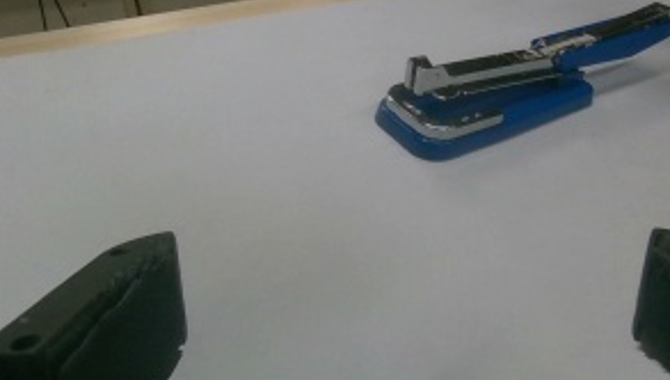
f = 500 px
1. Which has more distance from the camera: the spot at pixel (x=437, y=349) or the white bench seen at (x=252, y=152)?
the white bench seen at (x=252, y=152)
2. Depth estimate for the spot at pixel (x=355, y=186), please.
0.24 meters
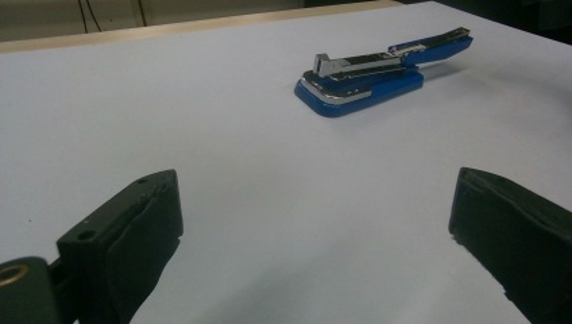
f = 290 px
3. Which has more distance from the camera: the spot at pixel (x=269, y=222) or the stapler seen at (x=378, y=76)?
the stapler seen at (x=378, y=76)
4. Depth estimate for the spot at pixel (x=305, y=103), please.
0.26 meters
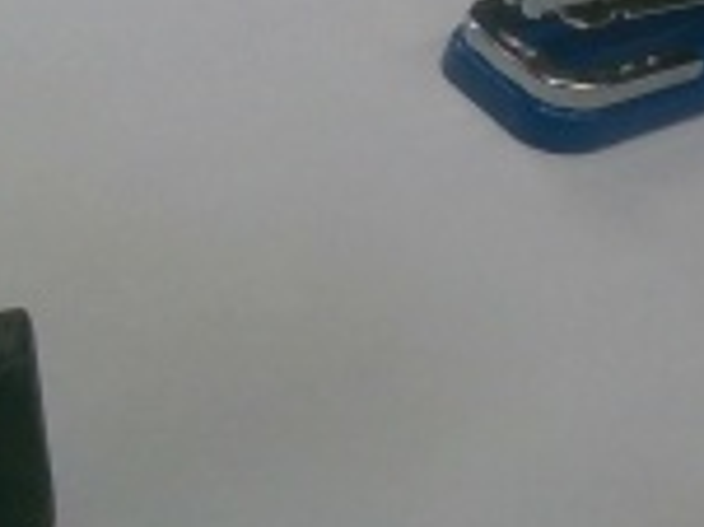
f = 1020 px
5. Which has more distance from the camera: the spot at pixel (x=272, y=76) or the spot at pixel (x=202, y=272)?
the spot at pixel (x=272, y=76)
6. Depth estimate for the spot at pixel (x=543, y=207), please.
0.23 meters
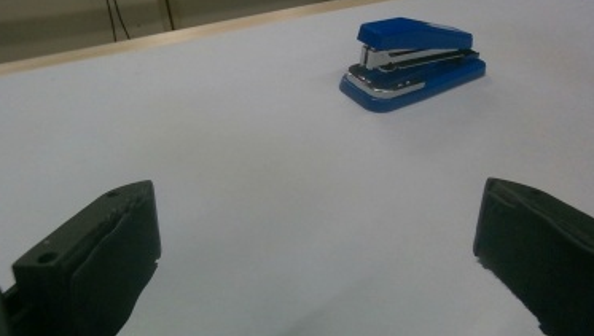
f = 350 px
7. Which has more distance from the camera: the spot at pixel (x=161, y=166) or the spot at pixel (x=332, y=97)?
the spot at pixel (x=332, y=97)
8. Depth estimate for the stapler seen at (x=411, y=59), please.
0.29 meters
